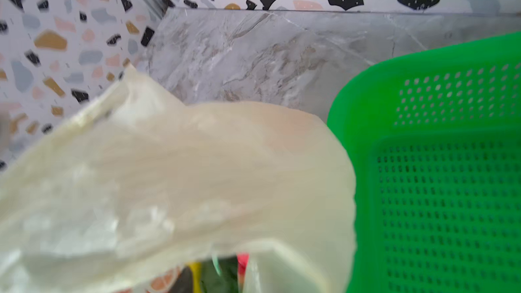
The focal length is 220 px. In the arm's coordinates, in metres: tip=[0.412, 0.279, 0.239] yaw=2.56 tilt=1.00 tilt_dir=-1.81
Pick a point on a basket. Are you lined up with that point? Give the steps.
Basket: at (442, 122)
Where the gripper would land if lowered vertically: (317, 268)
Error right in the image ≈ 0.157 m
Error up in the image ≈ 0.133 m
Image right, in the arm's axes = (cos(yaw), sin(yaw)) = (cos(2.56), sin(2.56)) = (-0.836, 0.549)
Image up, in the arm's axes = (-sin(yaw), cos(yaw)) = (-0.549, -0.836)
Move = error right × image right + error up × image up = 0.157 × (-0.836, 0.549) + 0.133 × (-0.549, -0.836) = (-0.204, -0.025) m
Goal = tip + move = (0.412, 0.279) + (-0.204, -0.025) = (0.208, 0.254) m
Length of the move = √((-0.204)² + (-0.025)²) = 0.206 m
Lined up (within 0.02 m)? 0.206 ≥ 0.02, so no
